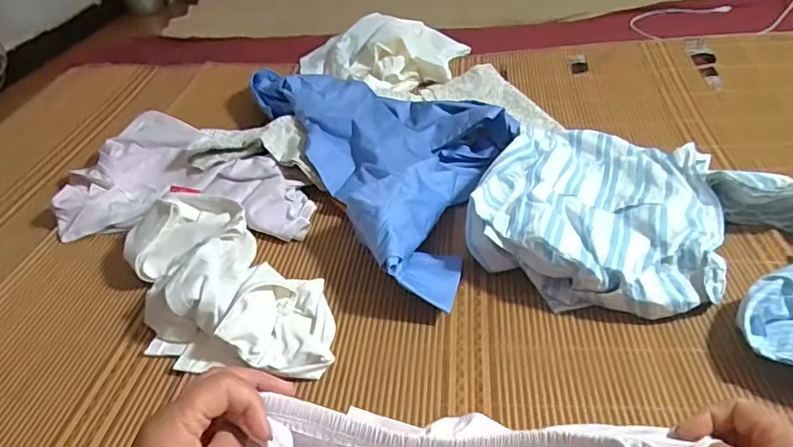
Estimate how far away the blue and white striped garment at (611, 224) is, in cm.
67.4
